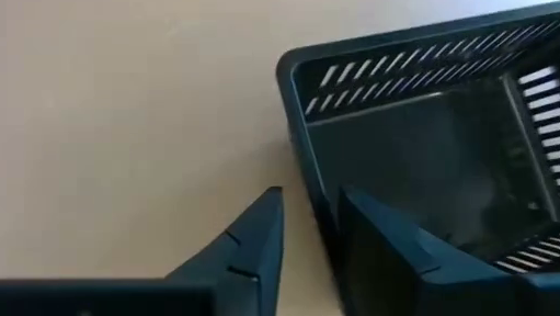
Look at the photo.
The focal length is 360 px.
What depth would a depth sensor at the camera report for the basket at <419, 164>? Roughly 166 millimetres.
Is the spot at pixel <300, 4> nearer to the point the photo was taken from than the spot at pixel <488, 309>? No.
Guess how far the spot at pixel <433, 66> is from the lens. Roughly 134 millimetres.
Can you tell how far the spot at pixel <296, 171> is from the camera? Roughly 155 millimetres.
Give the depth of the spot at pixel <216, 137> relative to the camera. Roughly 150 millimetres.
